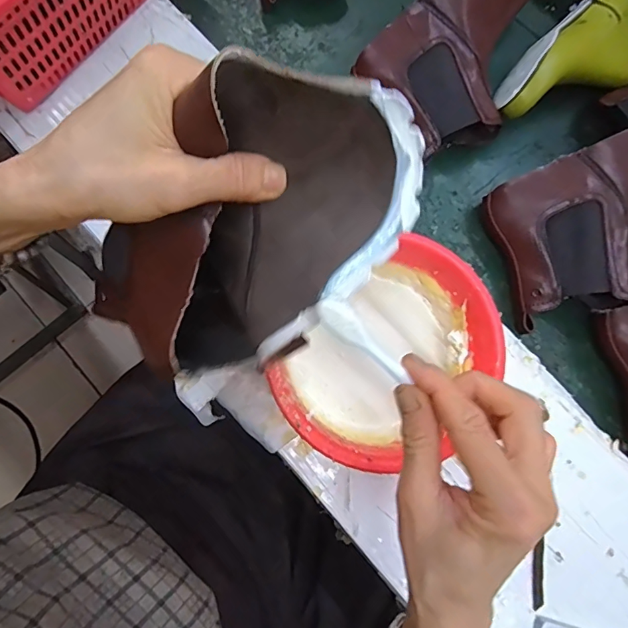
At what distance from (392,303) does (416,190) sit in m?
0.205

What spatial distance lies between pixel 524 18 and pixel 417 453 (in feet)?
2.000

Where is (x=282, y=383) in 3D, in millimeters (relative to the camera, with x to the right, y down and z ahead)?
(-25, 55, 363)

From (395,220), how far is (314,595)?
15.67 inches

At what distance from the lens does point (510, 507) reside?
223 mm

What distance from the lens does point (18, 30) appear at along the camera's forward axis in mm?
362

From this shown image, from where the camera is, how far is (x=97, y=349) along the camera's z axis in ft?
3.879

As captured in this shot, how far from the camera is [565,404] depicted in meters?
0.449

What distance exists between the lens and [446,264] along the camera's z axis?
15.47 inches

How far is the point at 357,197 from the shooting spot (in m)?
0.244

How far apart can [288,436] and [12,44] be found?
0.424 m

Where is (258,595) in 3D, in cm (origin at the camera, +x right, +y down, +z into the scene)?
(-4.9, 24.7, 41.0)

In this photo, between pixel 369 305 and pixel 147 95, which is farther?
pixel 369 305

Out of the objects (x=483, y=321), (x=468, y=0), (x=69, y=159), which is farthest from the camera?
(x=468, y=0)

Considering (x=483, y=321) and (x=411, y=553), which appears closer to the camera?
(x=411, y=553)

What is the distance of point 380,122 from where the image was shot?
0.221m

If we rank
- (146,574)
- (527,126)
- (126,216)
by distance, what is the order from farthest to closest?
1. (527,126)
2. (146,574)
3. (126,216)

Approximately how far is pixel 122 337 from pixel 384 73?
98.9cm

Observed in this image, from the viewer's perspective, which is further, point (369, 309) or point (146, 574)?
point (369, 309)

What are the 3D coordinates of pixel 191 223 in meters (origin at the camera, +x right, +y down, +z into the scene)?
(-0.065, -0.048, 0.233)

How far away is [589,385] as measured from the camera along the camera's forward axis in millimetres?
485

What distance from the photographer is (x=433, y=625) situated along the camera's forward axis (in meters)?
0.249

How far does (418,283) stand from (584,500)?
0.818ft
